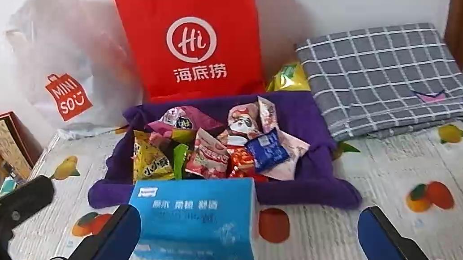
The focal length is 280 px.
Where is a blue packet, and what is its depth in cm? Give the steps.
Location: (267, 152)
Opposite edges: (253, 157), (281, 144)
Apparent size = sqrt((281 - 253)^2 + (157 - 144)^2) = 31 px
Physical size: about 4.2 cm
Distance from the camera = focal length * physical size / apparent size = 280 * 4.2 / 31 = 37.9 cm
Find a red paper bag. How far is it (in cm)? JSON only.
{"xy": [190, 23], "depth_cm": 41.3}
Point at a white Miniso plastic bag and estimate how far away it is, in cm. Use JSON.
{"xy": [73, 69], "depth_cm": 41.1}
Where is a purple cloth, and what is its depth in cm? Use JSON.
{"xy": [315, 185], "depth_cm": 33.2}
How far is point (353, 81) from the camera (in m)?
0.473
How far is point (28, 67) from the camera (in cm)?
38.7
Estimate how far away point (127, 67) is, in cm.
50.1
